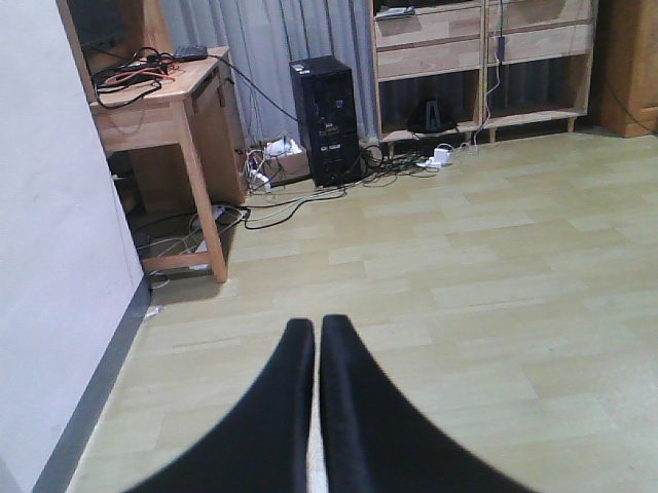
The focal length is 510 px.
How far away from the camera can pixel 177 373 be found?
56.61 inches

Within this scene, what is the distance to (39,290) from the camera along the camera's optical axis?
43.16 inches

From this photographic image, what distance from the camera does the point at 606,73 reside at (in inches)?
112.96

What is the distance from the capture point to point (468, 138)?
9.810 ft

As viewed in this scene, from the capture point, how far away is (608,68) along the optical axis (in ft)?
9.321

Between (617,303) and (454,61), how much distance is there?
5.399 ft

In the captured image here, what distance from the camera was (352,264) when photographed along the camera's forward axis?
1.834 metres

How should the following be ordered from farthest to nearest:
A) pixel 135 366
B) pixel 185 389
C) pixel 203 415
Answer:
pixel 135 366
pixel 185 389
pixel 203 415

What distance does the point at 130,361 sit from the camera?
151.5 centimetres

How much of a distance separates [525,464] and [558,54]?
234.4cm

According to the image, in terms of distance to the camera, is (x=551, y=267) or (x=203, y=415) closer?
(x=203, y=415)

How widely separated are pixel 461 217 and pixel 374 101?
1011mm

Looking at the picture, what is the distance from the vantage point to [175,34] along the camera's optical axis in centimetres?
303.2

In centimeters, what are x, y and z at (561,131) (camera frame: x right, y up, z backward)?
(144.9, 55.5, -302.5)

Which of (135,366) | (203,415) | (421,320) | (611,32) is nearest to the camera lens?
(203,415)

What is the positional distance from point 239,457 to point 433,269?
1.845 m

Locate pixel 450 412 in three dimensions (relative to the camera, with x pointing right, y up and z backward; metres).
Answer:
(0.332, -0.461, -1.265)

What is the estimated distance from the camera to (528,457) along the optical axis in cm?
113.1

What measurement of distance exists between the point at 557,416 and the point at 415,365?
366mm

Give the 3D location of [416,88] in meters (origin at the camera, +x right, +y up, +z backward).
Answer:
(0.623, 0.848, -3.154)

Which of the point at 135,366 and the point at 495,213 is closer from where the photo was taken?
the point at 135,366

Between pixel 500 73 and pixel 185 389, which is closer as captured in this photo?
pixel 185 389

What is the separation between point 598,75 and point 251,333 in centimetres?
257.1
